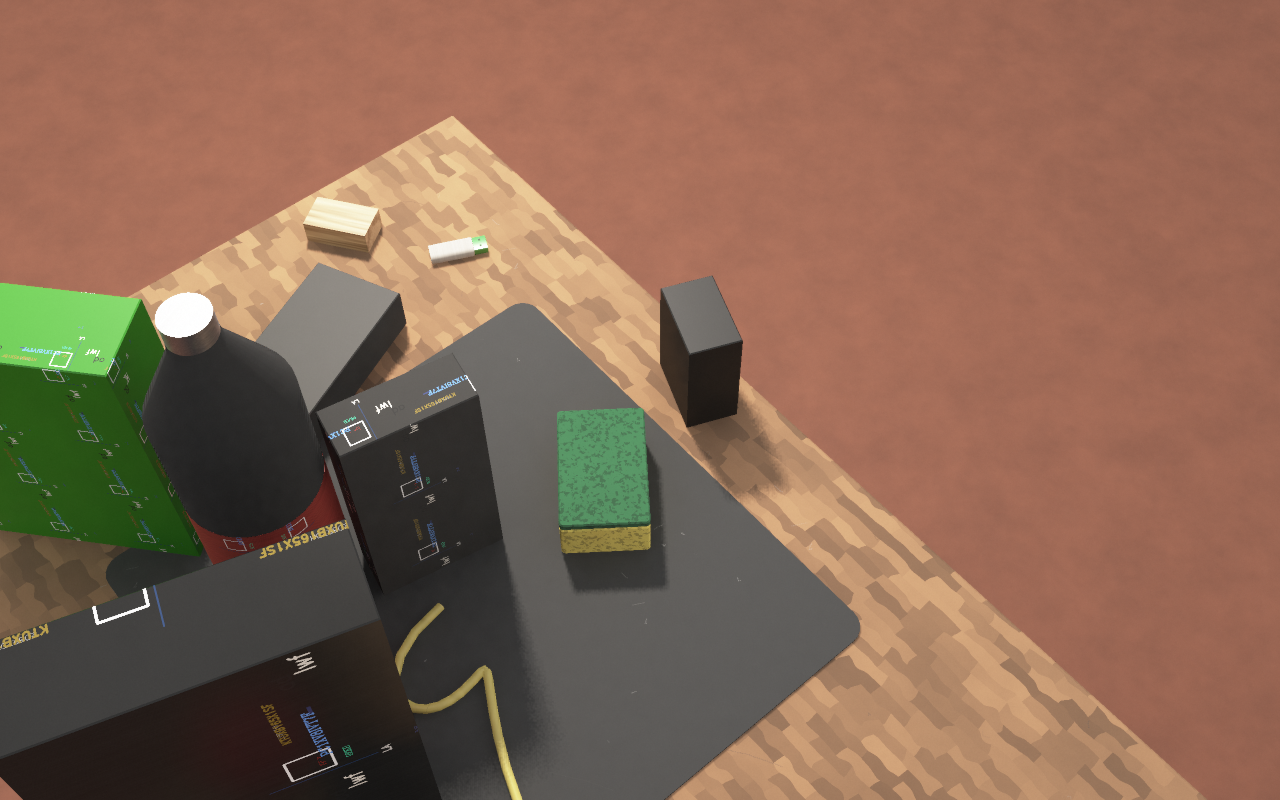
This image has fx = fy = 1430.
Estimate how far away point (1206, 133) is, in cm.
217.7
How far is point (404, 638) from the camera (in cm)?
98.1
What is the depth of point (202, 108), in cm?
222.4
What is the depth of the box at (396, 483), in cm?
90.7
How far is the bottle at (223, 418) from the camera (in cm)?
76.9
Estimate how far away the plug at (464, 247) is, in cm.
117.9
